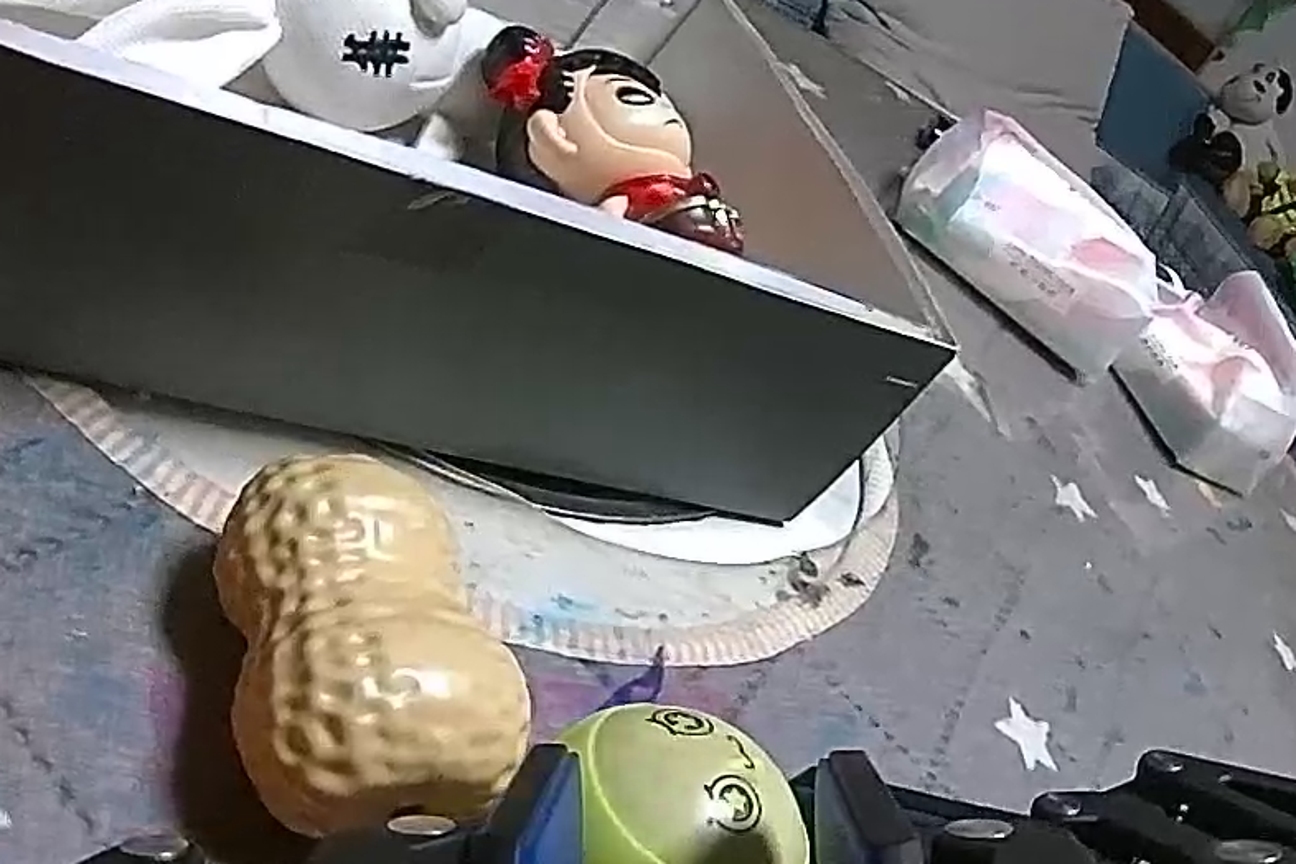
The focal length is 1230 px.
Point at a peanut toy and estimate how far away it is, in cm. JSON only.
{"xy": [363, 642], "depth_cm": 16.8}
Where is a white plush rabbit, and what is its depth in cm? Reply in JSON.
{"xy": [314, 15], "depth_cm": 27.9}
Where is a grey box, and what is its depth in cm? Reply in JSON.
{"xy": [297, 295], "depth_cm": 21.2}
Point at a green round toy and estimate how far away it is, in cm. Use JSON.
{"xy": [685, 848], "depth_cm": 16.1}
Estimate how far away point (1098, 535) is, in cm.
45.3
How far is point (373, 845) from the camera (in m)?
0.10
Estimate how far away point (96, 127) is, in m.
0.17
